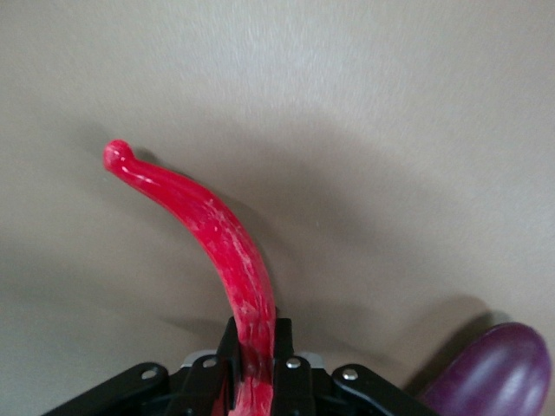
the curved red chili pepper near <204, 217> camera depth (centimetres):
12.9
distant one of point <352, 99>, point <436, 375>:
point <436, 375>
distance camera to point <322, 84> (centimetres):
12.9
point <514, 40> camera distance (centimetres):
12.5
distance camera to point <440, 158> (centimetres):
13.7
dist the curved red chili pepper near <204, 217> to point <514, 40> (centimetres):
13.5
distance from camera to point <305, 46> (centimetres):
12.5
